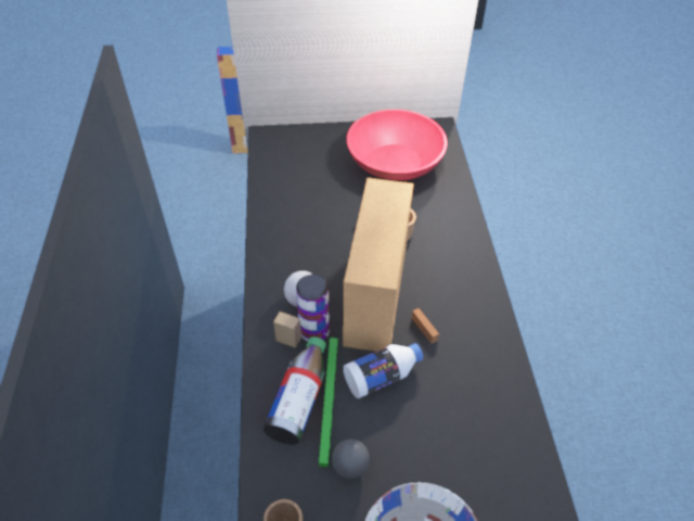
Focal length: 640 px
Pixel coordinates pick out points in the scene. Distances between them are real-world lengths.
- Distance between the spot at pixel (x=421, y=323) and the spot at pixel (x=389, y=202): 22.5 centimeters
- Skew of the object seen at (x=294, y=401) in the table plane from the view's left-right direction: 73 deg
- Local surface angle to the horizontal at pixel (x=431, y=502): 69 deg
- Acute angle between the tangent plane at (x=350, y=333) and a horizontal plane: 90 deg
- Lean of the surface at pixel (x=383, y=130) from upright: 45 deg
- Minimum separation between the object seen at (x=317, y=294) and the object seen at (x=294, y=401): 1.4 centimeters
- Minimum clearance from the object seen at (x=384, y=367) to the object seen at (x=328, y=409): 1.6 centimeters
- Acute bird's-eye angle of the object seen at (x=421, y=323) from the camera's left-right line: 61 deg
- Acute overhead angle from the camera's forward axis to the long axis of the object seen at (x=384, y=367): 63 deg
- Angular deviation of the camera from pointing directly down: 41 deg
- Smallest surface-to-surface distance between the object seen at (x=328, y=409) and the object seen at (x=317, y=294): 1.0 centimeters
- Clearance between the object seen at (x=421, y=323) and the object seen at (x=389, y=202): 3.0 centimeters
